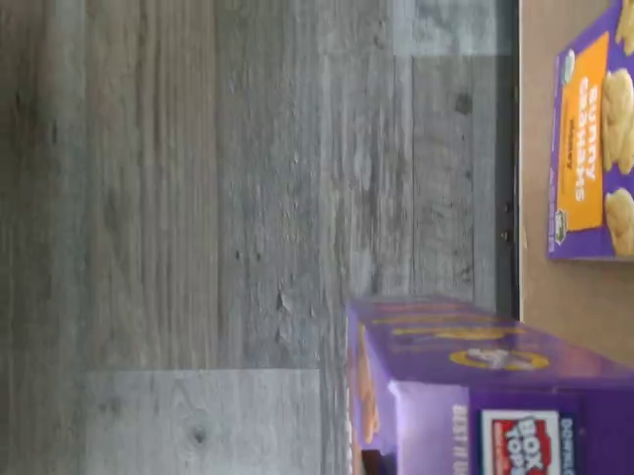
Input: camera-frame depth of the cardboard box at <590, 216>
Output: Approximately 336mm.
